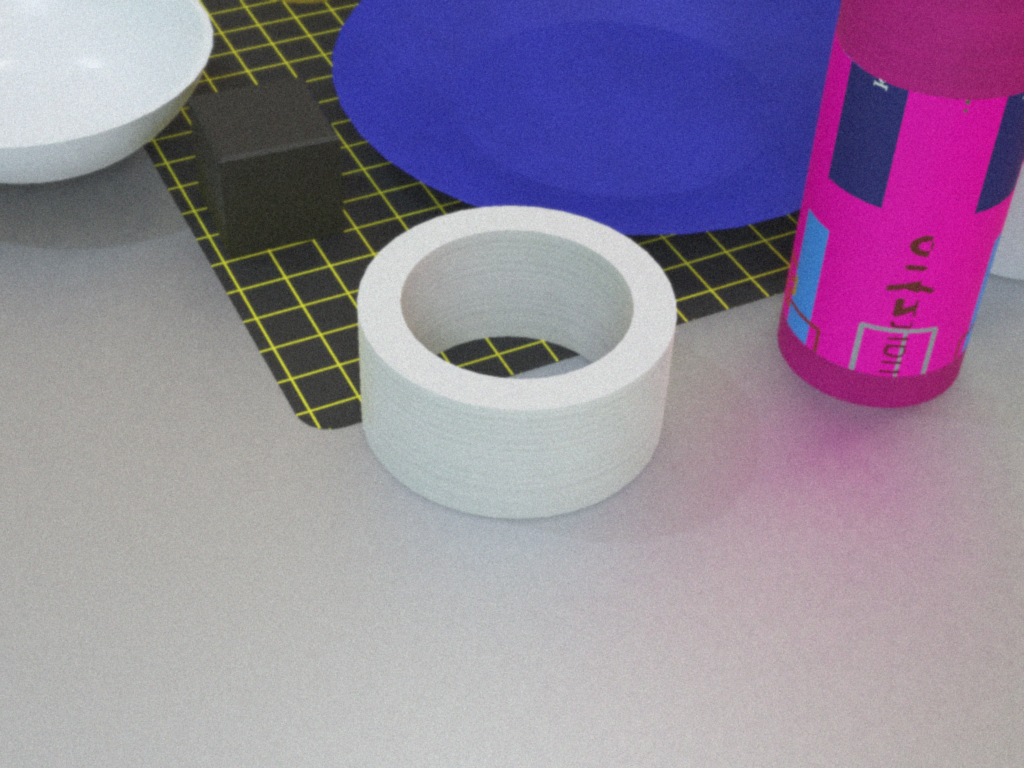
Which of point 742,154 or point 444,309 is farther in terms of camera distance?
point 742,154

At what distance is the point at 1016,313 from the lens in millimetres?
599

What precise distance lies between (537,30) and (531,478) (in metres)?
0.300

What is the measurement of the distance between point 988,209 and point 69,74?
0.396m

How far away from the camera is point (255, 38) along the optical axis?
2.381ft

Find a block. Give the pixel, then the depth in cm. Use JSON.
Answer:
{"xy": [267, 165], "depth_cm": 58.5}

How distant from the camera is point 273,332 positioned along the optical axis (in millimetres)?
576

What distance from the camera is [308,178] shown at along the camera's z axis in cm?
59.6

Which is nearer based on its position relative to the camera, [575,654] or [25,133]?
[575,654]

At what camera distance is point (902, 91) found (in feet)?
1.566

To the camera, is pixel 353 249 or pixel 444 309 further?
pixel 353 249

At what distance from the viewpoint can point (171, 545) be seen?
0.500 m

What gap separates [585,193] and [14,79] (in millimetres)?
253

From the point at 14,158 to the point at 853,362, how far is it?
313mm

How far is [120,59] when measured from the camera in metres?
0.687

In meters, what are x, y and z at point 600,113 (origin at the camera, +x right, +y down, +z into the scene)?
(0.038, -0.116, 0.682)

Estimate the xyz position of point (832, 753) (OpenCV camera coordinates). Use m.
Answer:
(0.091, 0.104, 0.451)

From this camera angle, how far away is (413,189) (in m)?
0.644
